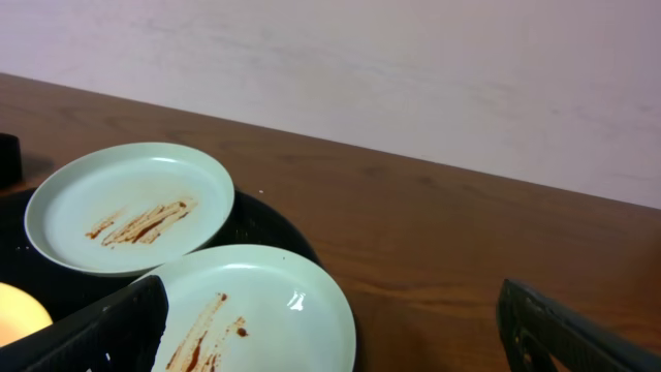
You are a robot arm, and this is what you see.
Prompt: Test item: indicate whether the plate at 129,208 is located left or right of the gripper.
Response: Left

Prompt: Test item: indicate whether the tray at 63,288 is located left or right of the gripper.
Response: Left

Prompt: How much farther forward along the approach axis is the plate at 129,208 than the fingertips? [cm]
Response: Around 22.3 centimetres

Prompt: How much approach distance remains between the fingertips and the tray? [cm]
Response: Around 13.4 centimetres

